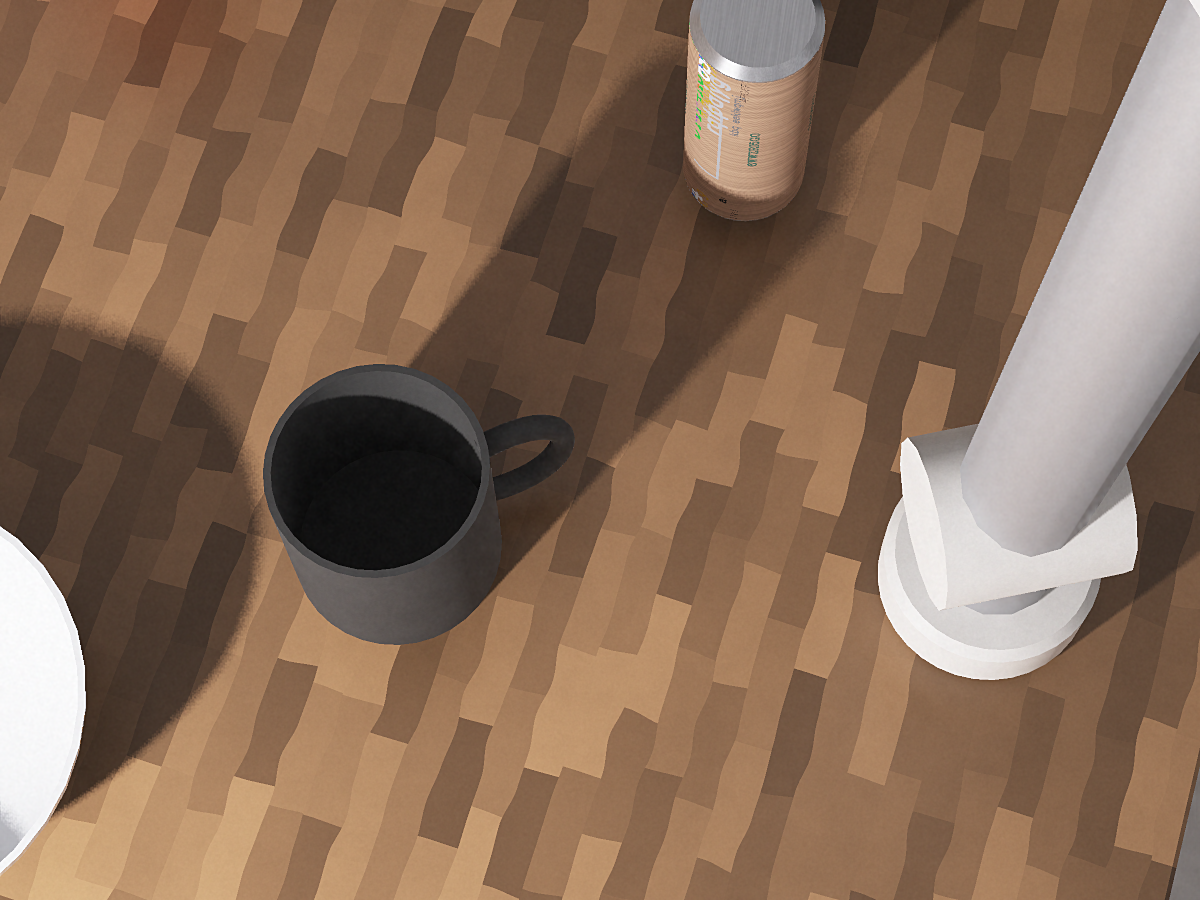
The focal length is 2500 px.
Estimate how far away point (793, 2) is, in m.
0.973
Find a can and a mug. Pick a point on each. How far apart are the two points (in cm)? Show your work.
Can: pixel (750, 102), depth ~ 98.2 cm
Mug: pixel (396, 498), depth ~ 104.3 cm
Offset in the image plane ~ 21.3 cm
Depth offset = 104.3 - 98.2 = 6.1 cm
Distance = sqrt(offset in the image plane**2 + depth offset**2) = sqrt(21.3**2 + 6.1**2) = 22.2 cm
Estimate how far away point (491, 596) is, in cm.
103.2
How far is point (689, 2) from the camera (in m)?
1.126
